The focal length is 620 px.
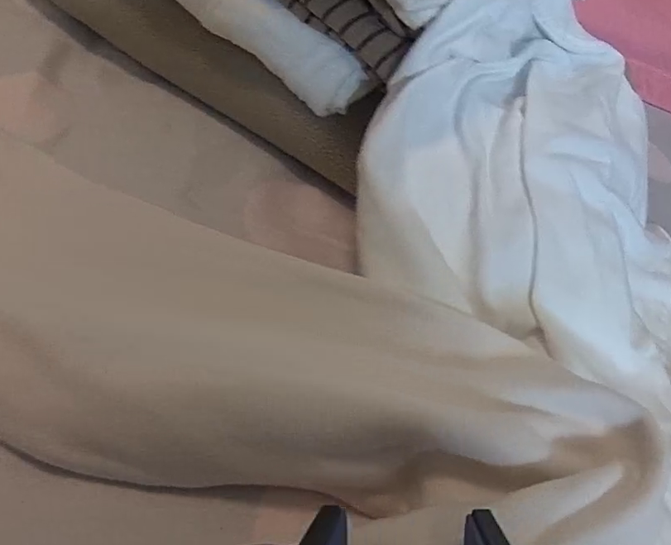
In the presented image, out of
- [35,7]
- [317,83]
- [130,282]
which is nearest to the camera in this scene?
[130,282]

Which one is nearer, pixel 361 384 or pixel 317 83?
pixel 361 384

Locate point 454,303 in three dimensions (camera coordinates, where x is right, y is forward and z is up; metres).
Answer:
(0.046, 0.239, -0.012)

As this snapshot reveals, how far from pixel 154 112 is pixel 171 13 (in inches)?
2.31

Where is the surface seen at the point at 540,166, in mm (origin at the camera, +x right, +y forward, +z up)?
(99, 292, 54)

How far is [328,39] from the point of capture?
293 millimetres

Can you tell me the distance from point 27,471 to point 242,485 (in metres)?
0.076

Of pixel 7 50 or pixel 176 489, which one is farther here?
pixel 7 50

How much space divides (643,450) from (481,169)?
5.99 inches

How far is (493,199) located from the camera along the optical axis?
0.281 m

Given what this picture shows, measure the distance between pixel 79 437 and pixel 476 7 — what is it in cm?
23.5

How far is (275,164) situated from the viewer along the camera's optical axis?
0.327 metres

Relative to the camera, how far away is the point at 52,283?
227 millimetres

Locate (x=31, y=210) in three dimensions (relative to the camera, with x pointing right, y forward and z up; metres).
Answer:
(-0.136, 0.255, 0.032)

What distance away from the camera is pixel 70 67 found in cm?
33.8

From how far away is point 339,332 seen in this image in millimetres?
229

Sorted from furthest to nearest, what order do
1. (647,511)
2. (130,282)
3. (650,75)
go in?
(650,75) > (130,282) > (647,511)

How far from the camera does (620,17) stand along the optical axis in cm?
60.1

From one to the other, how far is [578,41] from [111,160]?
0.272 metres

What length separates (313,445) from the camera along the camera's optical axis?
190 millimetres

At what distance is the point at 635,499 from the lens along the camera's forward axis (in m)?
0.180

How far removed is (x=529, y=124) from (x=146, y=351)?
0.719 feet

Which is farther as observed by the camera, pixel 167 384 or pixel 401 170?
pixel 401 170
